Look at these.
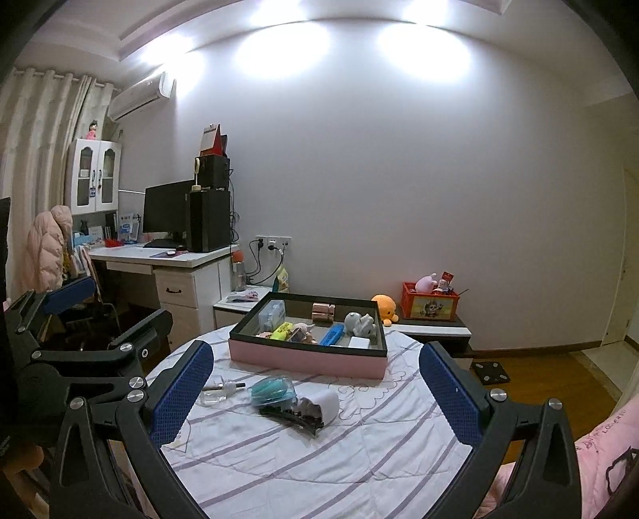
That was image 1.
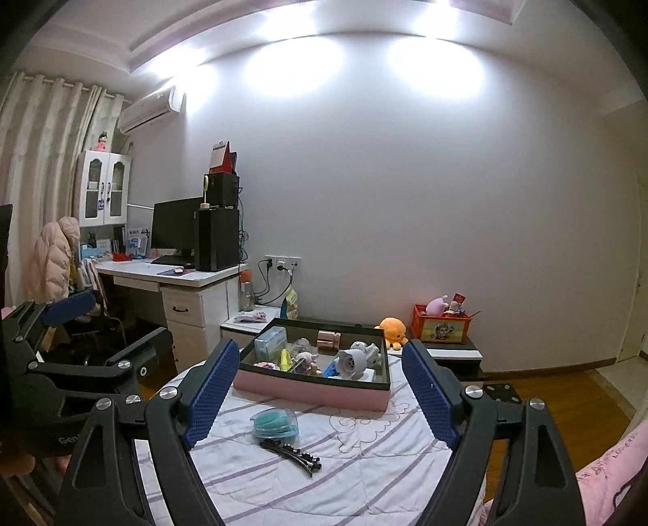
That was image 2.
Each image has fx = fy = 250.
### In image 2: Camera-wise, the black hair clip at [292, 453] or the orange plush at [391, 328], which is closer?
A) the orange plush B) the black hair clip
B

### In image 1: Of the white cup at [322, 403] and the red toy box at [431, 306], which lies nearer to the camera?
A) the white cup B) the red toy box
A

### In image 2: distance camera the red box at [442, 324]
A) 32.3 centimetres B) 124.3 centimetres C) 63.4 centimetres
B

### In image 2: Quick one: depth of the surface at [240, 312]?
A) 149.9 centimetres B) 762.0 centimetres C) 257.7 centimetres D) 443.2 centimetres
A

